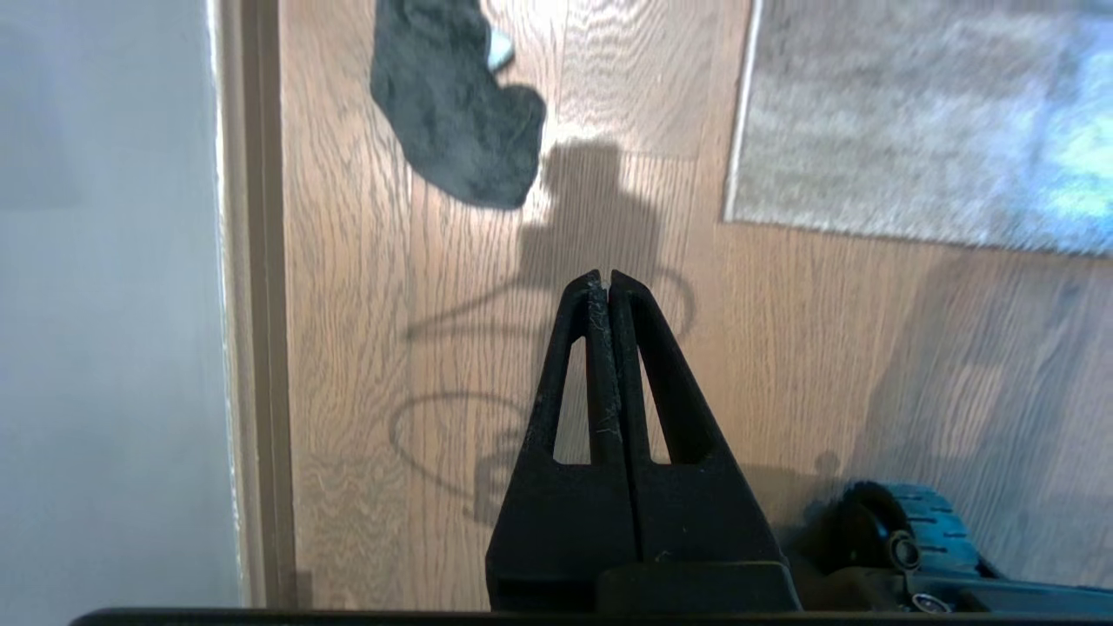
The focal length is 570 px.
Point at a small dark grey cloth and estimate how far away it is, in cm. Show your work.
Position in the image: (465, 123)
Opposite edges: (377, 104), (544, 104)
Apparent size = 544 - 377 = 167 px
Actual size: about 13.7 cm
Distance from the camera = focal length * actual size / apparent size = 570 * 13.7 / 167 = 46.8 cm
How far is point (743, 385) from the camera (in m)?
0.56
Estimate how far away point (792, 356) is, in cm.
55.4
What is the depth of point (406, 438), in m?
0.57
